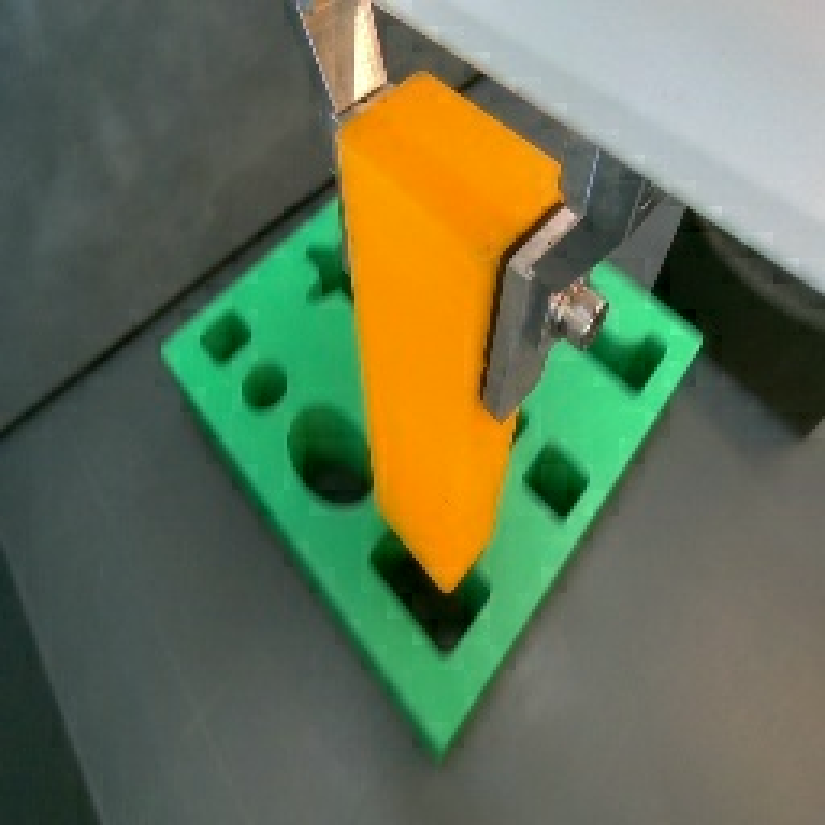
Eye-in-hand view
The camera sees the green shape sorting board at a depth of 29.8 centimetres.
